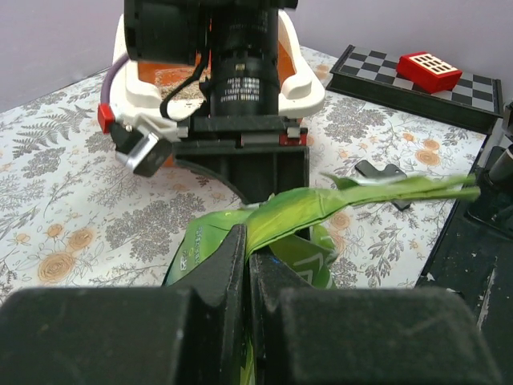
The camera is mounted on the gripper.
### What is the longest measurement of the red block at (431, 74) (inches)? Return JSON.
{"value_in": 4.5}

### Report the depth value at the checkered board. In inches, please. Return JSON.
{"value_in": 23.6}

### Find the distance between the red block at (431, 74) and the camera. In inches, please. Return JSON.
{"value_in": 22.6}

